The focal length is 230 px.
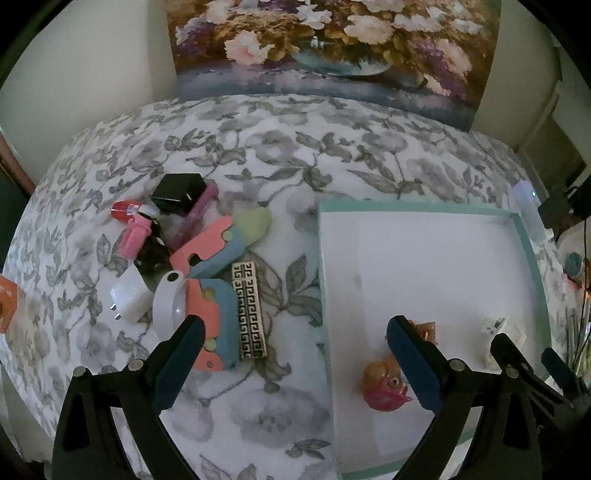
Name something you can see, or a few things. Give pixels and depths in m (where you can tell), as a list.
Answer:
- worktop [259,155]: 0.256 m
- tray [320,266]

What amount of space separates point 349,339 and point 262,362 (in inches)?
2.86

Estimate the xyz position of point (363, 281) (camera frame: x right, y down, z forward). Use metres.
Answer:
(0.060, 0.024, 0.189)

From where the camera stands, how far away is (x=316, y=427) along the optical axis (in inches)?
5.58

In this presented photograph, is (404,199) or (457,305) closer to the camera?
(457,305)

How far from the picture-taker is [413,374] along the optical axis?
0.249 feet

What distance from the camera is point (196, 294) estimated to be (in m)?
0.155

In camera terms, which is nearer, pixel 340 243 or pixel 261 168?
pixel 340 243

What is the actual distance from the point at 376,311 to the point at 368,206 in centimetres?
9.3

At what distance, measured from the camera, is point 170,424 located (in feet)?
0.446

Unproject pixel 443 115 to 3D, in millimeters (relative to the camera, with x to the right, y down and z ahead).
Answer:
(281, -262, 299)

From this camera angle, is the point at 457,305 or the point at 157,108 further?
the point at 157,108

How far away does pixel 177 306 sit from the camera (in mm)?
144

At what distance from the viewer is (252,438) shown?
0.137 metres

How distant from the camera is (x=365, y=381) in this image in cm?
13.4

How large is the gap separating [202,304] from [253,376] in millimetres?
70

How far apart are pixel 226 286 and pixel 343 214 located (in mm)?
119

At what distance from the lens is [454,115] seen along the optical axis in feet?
0.953
